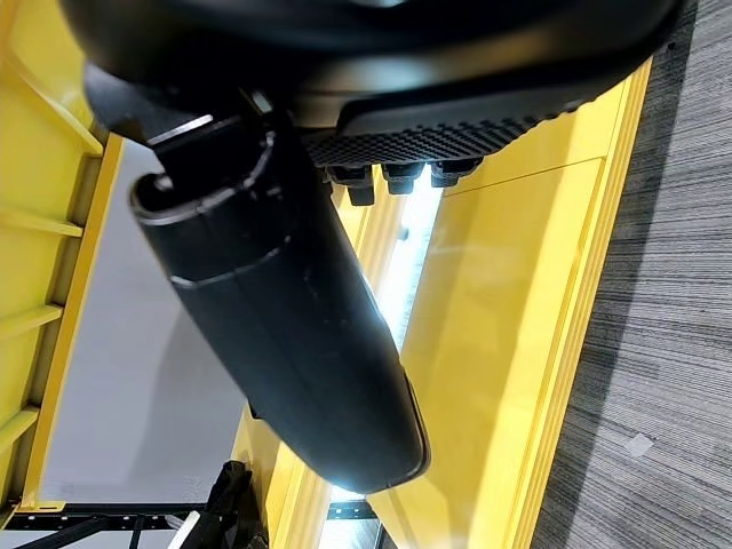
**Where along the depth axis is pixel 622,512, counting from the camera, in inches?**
23.8 in.

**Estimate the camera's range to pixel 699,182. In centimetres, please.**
62.3 cm.

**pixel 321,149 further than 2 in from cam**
Yes.

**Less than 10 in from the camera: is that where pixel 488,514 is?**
No.

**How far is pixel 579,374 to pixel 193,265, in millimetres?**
857 mm.

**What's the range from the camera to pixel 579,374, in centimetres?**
73.5 cm.

